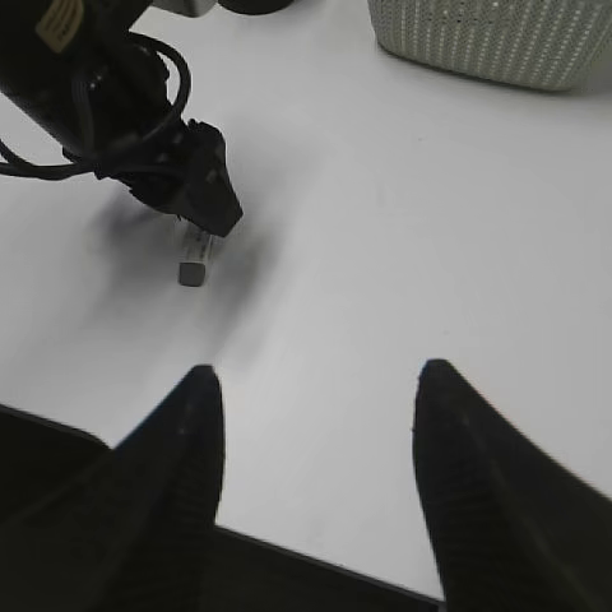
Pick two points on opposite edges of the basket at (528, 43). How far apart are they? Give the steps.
Actual size ≈ 15.8 cm
Opposite edges: (381, 45), (607, 45)
Size in the image = 607 - 381 = 226 px
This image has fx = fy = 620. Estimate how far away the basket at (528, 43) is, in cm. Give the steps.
Distance from the camera = focal length × actual size / size in the image = 620 × 15.8 / 226 = 43.3 cm
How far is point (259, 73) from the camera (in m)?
0.475
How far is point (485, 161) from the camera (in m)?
0.426
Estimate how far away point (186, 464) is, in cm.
9.1
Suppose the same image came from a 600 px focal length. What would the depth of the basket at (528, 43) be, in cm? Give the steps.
Distance from the camera = focal length × actual size / size in the image = 600 × 15.8 / 226 = 41.9 cm
